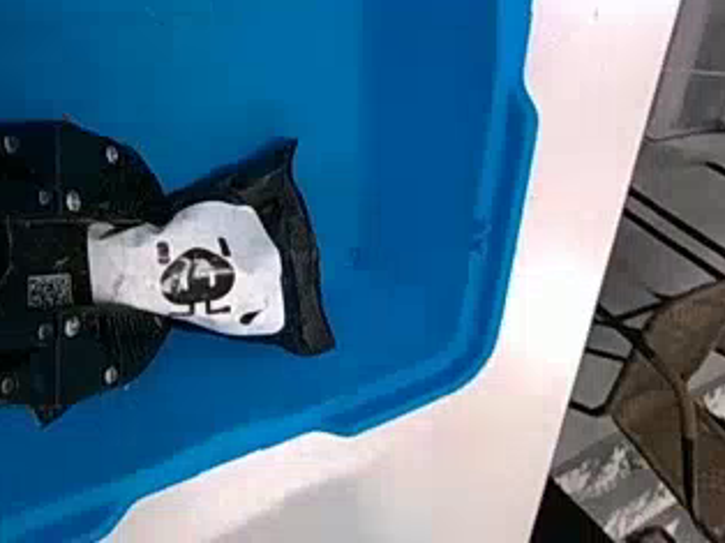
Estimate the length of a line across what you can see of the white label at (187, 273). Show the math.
True size ≈ 4.0 cm
Opposite edges: (187, 206), (187, 322)
Size in pixels = 322 - 206 = 116 px
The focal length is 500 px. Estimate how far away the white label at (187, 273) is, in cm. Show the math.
Distance from the camera = focal length × true size / size in pixels = 500 × 4.0 / 116 = 17.2 cm
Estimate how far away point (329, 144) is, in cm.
21.9
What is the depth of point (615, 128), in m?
0.310
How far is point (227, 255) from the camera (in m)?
0.178
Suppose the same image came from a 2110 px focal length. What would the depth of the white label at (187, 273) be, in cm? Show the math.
Distance from the camera = focal length × true size / size in pixels = 2110 × 4.0 / 116 = 72.8 cm
